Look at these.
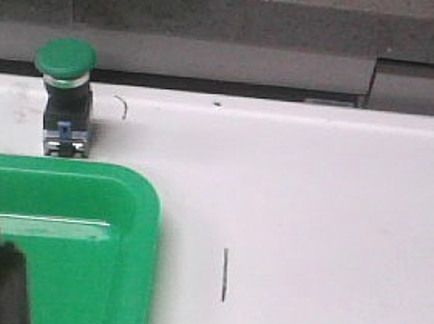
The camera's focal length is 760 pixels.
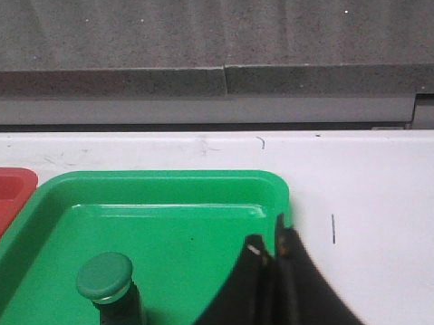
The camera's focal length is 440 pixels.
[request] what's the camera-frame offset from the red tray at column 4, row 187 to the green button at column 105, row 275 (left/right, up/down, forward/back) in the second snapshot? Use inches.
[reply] 6.7 in to the right / 1.7 in down / 7.1 in back
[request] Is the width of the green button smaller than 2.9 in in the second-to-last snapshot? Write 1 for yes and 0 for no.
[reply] 1
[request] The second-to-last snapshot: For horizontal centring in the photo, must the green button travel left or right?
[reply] Right
